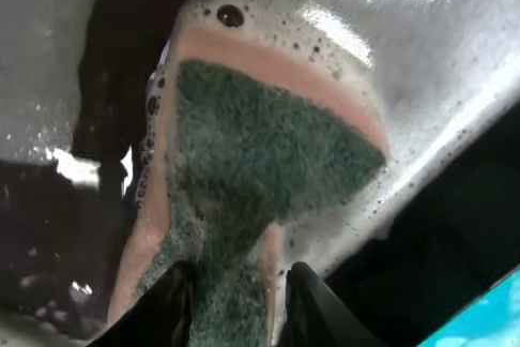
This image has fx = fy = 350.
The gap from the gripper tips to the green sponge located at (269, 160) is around 0.03 metres.
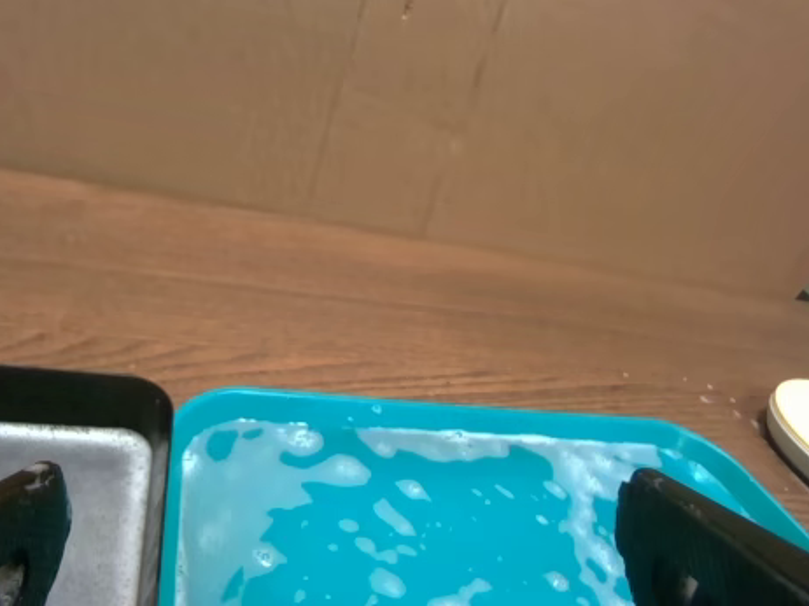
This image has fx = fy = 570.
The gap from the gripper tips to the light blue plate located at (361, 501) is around 0.23 metres.
